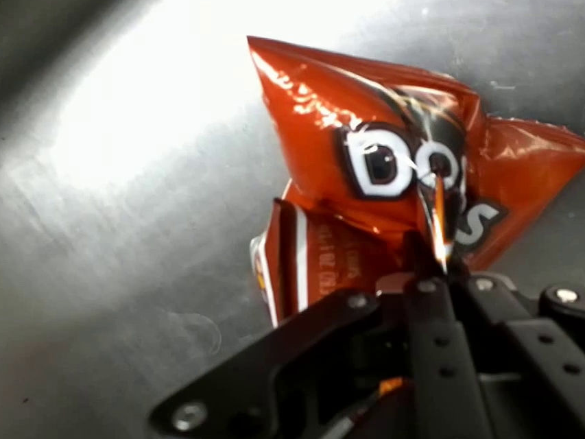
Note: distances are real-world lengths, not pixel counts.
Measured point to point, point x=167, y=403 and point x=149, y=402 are 165 mm apart.
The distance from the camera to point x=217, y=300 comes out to 230 mm.
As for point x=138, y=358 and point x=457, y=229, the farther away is point x=138, y=358.
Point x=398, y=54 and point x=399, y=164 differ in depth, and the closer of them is point x=399, y=164.
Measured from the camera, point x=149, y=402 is 242 mm away.
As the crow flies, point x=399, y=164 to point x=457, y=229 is 29 mm.
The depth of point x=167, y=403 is 92 mm.
